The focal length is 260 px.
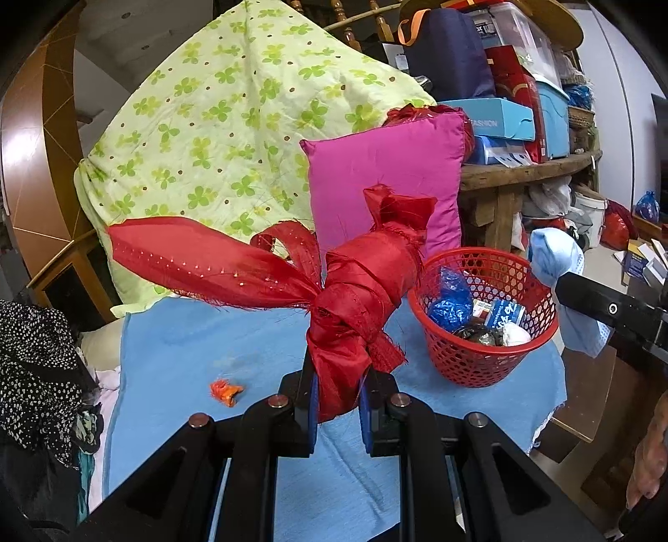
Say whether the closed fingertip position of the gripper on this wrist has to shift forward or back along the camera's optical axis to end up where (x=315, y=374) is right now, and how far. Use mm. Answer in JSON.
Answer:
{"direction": "back", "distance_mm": 36}

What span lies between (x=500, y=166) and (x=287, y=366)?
0.67 meters

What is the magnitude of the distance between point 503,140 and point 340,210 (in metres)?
0.53

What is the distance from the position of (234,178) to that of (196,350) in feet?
2.36

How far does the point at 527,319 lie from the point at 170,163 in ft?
4.13

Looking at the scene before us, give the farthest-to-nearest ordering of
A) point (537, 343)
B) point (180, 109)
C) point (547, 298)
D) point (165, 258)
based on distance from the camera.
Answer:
point (180, 109) → point (547, 298) → point (537, 343) → point (165, 258)

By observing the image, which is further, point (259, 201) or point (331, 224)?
point (259, 201)

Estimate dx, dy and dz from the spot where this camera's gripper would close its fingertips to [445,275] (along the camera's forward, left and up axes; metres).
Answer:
(0.227, -0.168, 0.051)

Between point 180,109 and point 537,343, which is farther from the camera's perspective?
point 180,109

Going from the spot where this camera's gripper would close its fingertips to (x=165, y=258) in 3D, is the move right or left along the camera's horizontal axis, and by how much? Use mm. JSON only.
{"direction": "left", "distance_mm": 66}

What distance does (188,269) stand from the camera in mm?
89

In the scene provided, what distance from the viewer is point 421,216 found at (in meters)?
0.12

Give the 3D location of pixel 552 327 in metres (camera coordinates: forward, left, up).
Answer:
(0.228, -0.272, -0.051)

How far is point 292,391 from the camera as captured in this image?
87mm

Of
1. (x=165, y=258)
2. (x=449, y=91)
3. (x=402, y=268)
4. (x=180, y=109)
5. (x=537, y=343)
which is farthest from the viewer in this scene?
(x=180, y=109)

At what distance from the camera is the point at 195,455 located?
5.0cm

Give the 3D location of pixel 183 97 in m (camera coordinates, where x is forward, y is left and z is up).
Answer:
(0.736, 0.645, 0.816)

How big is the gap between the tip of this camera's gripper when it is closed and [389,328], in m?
0.38

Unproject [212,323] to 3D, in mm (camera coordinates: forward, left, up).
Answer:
(665, 341, -105)

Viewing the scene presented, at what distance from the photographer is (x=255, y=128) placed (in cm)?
87.4

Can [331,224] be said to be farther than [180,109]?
No

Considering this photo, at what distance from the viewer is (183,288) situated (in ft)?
0.31

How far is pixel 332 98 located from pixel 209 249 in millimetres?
757

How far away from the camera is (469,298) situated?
36.2 centimetres

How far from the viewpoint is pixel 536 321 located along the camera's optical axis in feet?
1.01

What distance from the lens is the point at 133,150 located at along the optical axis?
2.411ft

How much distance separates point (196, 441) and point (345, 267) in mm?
84
